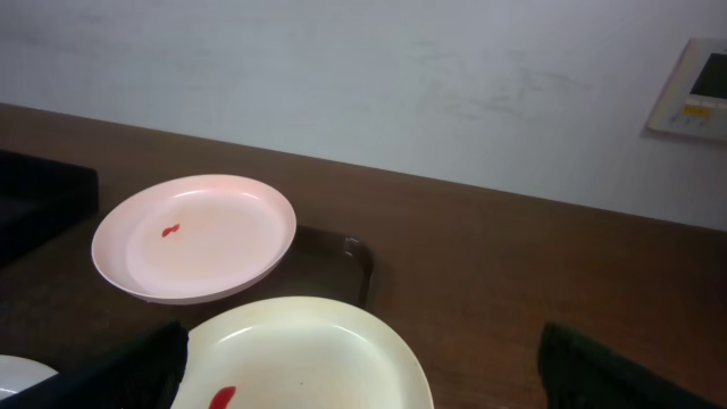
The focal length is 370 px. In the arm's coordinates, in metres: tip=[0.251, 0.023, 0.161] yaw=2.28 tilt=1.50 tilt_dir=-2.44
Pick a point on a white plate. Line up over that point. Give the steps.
White plate: pixel (193, 239)
Going straight down, the gripper lands: below the image
Error right in the image ≈ -0.159 m
Error up in the image ≈ 0.251 m
Image right, in the arm's axes = (cos(yaw), sin(yaw)) = (cos(2.28), sin(2.28)) = (-0.651, 0.759)
Image up, in the arm's axes = (-sin(yaw), cos(yaw)) = (-0.759, -0.651)
Move = error right × image right + error up × image up = -0.159 × (-0.651, 0.759) + 0.251 × (-0.759, -0.651) = (-0.087, -0.284) m
New position = tip + move = (0.251, 0.023) + (-0.087, -0.284) = (0.164, -0.261) m
Length of the move = √((-0.087)² + (-0.284)²) = 0.297 m
Lined up before the move (within 0.02 m)? 0.297 ≥ 0.02, so no
